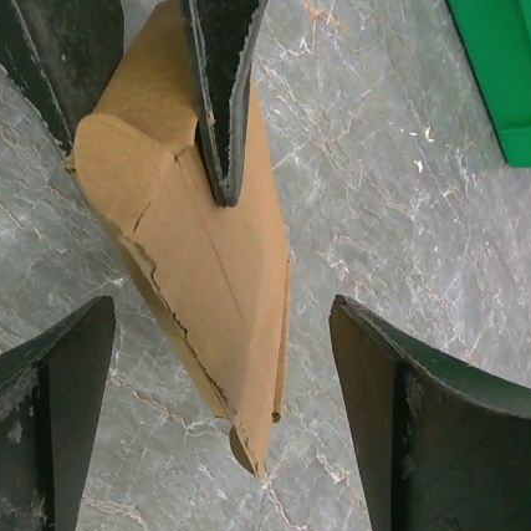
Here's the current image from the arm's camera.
side offset the plain brown cardboard paper box located at (x=209, y=266) ... Left by 0.2 cm.
range to the plain brown cardboard paper box located at (x=209, y=266) ... 11.6 cm.
